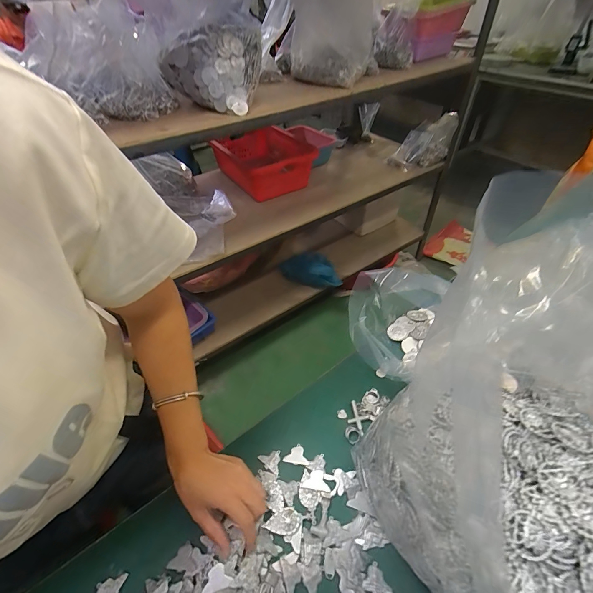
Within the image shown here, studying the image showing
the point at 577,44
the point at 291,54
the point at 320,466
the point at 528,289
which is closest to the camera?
the point at 320,466

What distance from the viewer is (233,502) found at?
0.350 meters

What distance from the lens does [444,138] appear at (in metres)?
1.225

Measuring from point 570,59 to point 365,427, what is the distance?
2484mm

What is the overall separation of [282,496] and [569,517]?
0.961 ft

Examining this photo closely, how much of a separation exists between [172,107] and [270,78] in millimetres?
382

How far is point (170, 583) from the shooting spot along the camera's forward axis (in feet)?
1.127

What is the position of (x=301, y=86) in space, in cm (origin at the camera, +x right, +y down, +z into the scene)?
(1.5, -63.9, 94.0)

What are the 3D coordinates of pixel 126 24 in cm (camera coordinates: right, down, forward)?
(-42.9, -68.6, 77.9)

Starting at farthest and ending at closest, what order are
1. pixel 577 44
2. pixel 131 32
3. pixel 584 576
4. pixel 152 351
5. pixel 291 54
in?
pixel 577 44 → pixel 291 54 → pixel 131 32 → pixel 152 351 → pixel 584 576

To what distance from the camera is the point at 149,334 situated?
1.221 feet

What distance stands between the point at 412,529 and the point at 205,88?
0.916 meters

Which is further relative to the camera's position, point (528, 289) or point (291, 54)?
point (291, 54)

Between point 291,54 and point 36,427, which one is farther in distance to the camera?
point 291,54

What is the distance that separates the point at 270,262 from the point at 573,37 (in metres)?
1.948

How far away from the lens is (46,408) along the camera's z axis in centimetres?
19.1

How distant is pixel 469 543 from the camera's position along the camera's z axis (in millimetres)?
274

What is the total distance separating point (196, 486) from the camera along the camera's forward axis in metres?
0.357

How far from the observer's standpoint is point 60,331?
0.190 meters

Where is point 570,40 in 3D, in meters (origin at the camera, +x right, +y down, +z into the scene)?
(1.459, -1.363, 1.643)

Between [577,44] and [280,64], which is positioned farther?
[577,44]

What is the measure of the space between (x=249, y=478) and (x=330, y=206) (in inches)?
37.50

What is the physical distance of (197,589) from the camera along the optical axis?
1.107 ft
